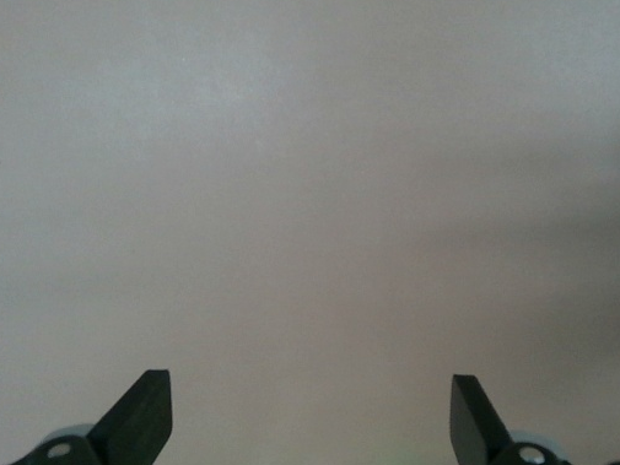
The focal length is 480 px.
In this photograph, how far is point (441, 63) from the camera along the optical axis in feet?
1.80

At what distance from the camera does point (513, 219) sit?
1.900 feet

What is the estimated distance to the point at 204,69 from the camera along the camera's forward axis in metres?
0.58

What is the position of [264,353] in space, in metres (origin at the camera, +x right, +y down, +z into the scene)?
(-0.062, 0.167, 0.665)

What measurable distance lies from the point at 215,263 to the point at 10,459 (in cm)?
46.3

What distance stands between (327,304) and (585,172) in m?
0.36

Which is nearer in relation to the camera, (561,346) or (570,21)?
(570,21)

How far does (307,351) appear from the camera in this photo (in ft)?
2.15

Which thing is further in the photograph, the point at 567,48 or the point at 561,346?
the point at 561,346

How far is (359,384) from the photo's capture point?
65.8 cm

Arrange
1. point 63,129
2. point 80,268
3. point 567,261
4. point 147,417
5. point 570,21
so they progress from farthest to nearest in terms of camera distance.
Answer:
point 80,268 > point 63,129 > point 567,261 > point 570,21 > point 147,417

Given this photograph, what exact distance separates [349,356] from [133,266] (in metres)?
0.32

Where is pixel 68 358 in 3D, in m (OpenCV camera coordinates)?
(-0.345, 0.181, 0.704)

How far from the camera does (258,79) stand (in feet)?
1.90

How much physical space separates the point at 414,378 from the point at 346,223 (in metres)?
0.23

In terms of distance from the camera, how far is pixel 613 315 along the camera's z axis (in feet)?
1.94

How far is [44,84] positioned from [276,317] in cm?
41.9

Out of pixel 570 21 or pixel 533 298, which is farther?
pixel 533 298

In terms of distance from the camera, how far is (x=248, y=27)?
56.6 cm

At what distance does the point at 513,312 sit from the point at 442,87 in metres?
0.30

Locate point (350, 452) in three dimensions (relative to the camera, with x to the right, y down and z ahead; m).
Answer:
(0.059, 0.316, 0.685)

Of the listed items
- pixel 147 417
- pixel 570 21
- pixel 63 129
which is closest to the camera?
pixel 147 417

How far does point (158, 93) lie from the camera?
1.963ft
